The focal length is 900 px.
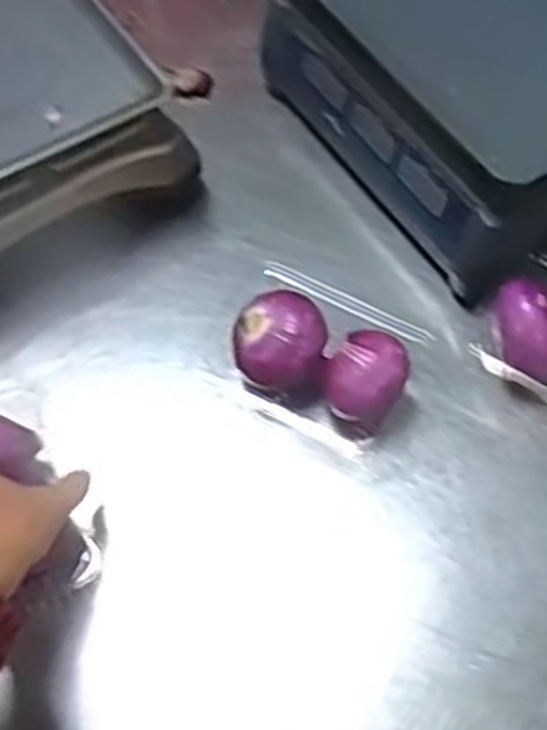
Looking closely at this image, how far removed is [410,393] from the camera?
2.448ft

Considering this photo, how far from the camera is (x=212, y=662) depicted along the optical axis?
0.707 m

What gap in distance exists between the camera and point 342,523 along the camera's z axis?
700 millimetres

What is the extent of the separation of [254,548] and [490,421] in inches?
8.71

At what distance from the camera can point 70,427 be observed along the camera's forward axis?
739 mm

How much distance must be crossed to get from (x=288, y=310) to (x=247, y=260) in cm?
10.4

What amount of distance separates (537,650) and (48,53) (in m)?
0.626

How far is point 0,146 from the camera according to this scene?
77.5 cm

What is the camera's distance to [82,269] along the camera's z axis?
82.9 centimetres

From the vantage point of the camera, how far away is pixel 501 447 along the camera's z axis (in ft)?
2.351

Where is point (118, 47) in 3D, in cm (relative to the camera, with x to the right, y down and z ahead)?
(-12.2, -25.6, 79.9)

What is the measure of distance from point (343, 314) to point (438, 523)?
0.187 m

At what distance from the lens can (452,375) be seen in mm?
758

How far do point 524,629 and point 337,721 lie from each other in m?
0.156

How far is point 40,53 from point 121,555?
422 mm

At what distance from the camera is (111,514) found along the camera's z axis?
2.391ft

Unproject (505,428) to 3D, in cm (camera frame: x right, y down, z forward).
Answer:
(19.3, 5.3, 72.7)

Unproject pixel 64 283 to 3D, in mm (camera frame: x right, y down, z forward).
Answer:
(-176, -66, 821)
